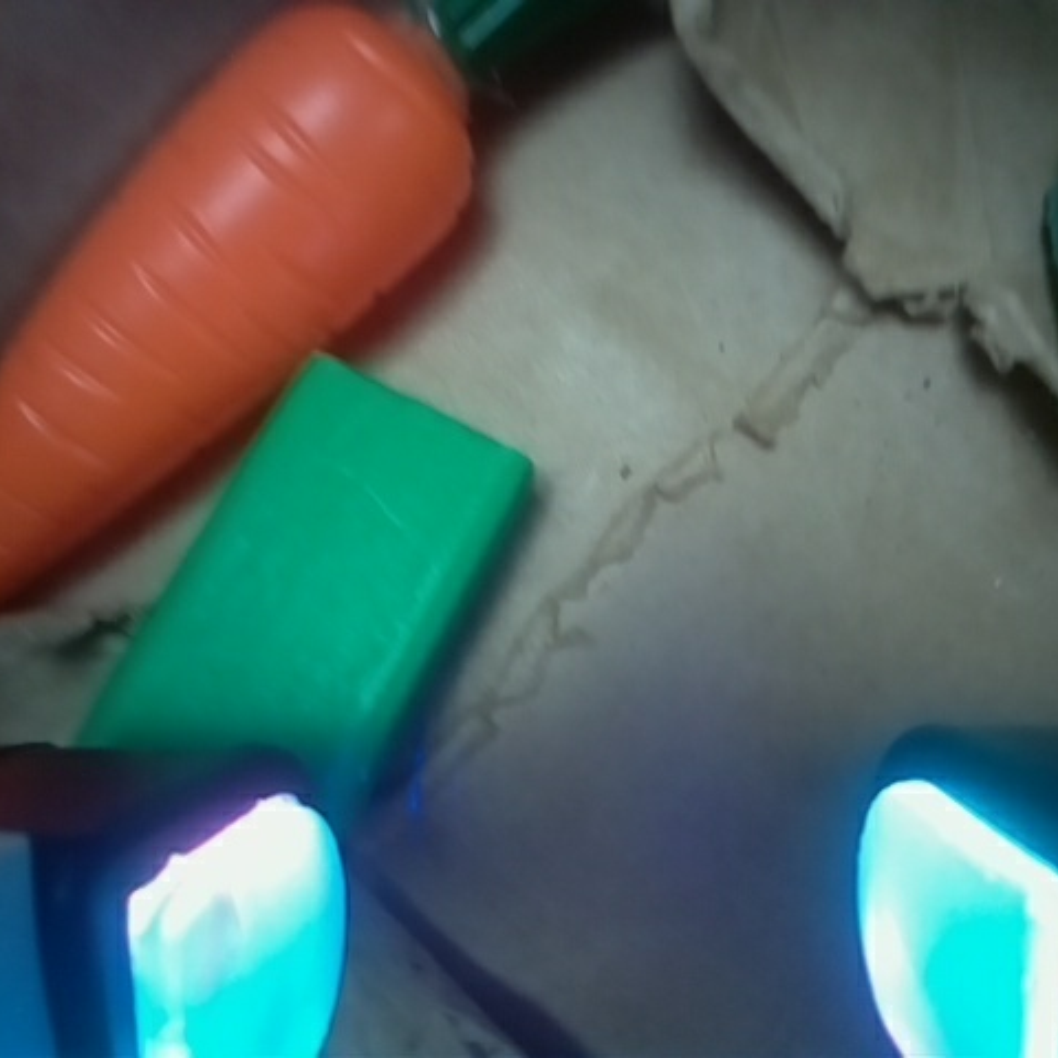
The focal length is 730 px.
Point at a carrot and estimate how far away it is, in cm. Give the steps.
Position in the image: (309, 175)
Edges: (71, 254), (237, 420)
Span in the image = sqrt((237 - 71)^2 + (420 - 254)^2) = 235 px
Physical span ≈ 2.5 cm
Depth = focal length * physical span / span in the image = 730 * 2.5 / 235 = 7.8 cm
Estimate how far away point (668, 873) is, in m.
0.091
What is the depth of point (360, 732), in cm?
7.7
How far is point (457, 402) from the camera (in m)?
0.095
